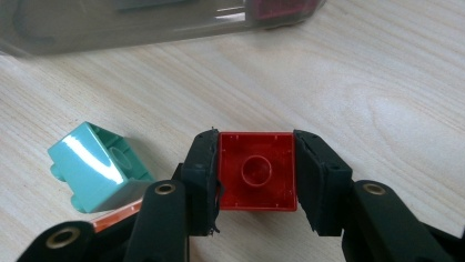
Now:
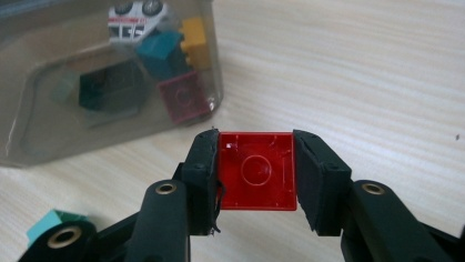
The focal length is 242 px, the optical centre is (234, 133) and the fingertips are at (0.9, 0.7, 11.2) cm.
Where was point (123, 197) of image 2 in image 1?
[176, 117]
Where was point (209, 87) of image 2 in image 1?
out of view
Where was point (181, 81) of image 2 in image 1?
out of view
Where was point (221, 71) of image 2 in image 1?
out of view
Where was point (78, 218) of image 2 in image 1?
[115, 138]
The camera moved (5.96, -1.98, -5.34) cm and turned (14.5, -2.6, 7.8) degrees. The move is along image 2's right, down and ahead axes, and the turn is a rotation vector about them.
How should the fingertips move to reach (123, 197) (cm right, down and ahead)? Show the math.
Same point in image 1: (176, 117)
Lens distortion: small
Without the rotation = (176, 117) rotated by (-14.5, 2.6, -7.8) degrees = (189, 186)
Disparity in x = 189 − 123 = 66 px
Pixels from centre = 189 − 234 = -45 px
Depth = (focal length × move right − pixels from centre × move ahead) / disparity = (242 × 5.96 − (-45) × (-5.34)) / 66 = (1442.32 − 240.3) / 66 = 1202.02 / 66 = 18.2 cm
Right of the camera = (x − centre x) × depth / focal length = (123 − 234) × 18.2 / 242 = -8.3 cm
Down from the camera = (y − centre y) × depth / focal length = (197 − 133) × 18.2 / 242 = 4.8 cm
Offset = (right, down, depth) − fingertips = (-8.3, 4.8, 18.2) − (0.9, 0.7, 11.2) = (-9.2, 4.1, 7.0) cm
Would closing now pinch that exact spot? no
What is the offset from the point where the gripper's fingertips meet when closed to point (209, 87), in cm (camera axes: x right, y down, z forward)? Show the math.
Same point in image 1: out of view, so can't triangulate
Depth ≈ 18.4 cm
Right of the camera = (x − centre x) × depth / focal length = (209 − 234) × 18.4 / 242 = -1.9 cm
Down from the camera = (y − centre y) × depth / focal length = (87 − 133) × 18.4 / 242 = -3.5 cm
Offset = (right, down, depth) − fingertips = (-1.9, -3.5, 18.4) − (0.9, 0.7, 11.2) = (-2.8, -4.2, 7.2) cm
Would closing now pinch that exact spot? no
